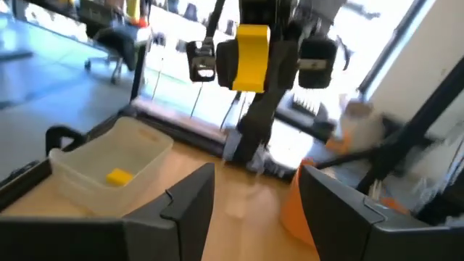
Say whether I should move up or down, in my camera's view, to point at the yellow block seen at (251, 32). Direction: up.
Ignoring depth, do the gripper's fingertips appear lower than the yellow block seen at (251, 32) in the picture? Yes.
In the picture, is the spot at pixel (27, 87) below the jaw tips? No.
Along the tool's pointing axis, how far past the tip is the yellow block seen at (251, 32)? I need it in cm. 16.0 cm or so.
